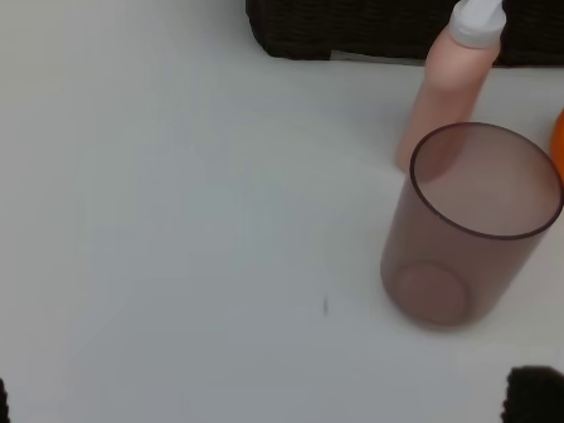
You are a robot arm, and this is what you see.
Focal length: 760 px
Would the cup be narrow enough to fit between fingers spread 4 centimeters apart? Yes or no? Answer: No
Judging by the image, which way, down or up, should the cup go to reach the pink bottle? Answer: Up
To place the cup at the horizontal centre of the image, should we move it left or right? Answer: Left
